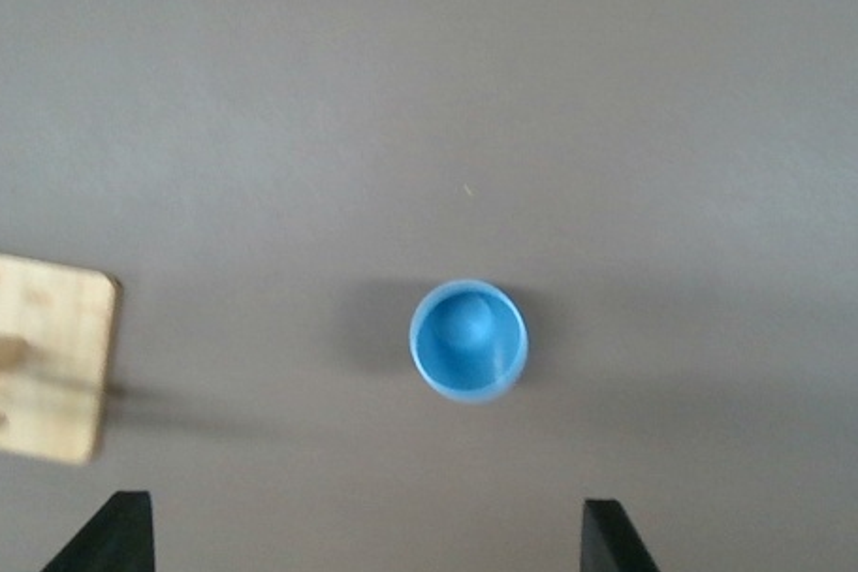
[request] The light blue cup at pixel x=469, y=341: how far in front of the fingers, along the direction the hand points in metres?
[reply] 0.430 m
[request] My fingers vs the light blue cup at pixel x=469, y=341: how far apart, left to right in metres?
[reply] Right: 0.055 m
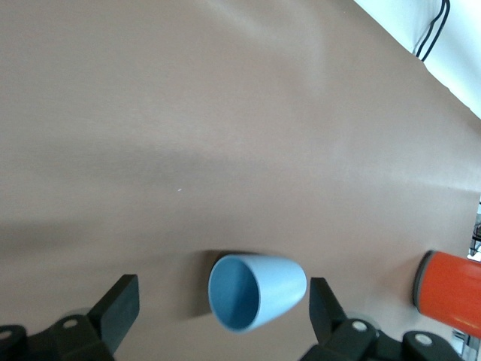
[request] The light blue cup at pixel x=263, y=295: how far in front of the fingers, along the direction the hand points in metres?
[reply] 0.116 m
[request] My fingers vs the light blue cup at pixel x=263, y=295: how far apart, left to right in metres?
[reply] Right: 0.030 m
